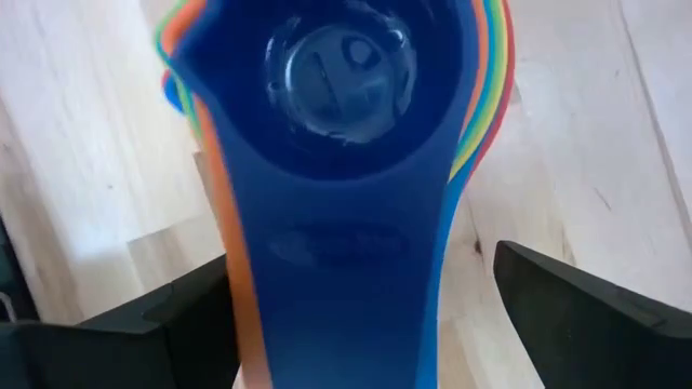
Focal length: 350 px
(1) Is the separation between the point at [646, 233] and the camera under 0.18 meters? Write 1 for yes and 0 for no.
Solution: 1
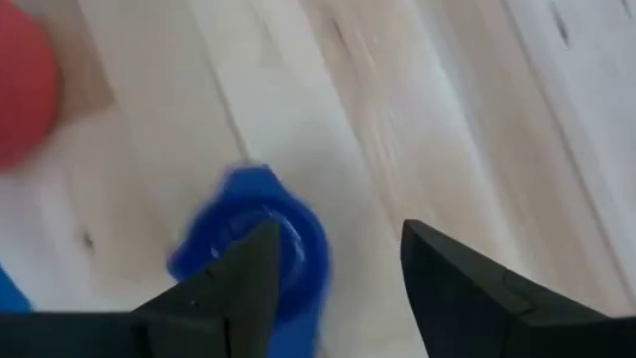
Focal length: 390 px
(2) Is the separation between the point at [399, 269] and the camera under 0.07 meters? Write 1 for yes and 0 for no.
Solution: 0
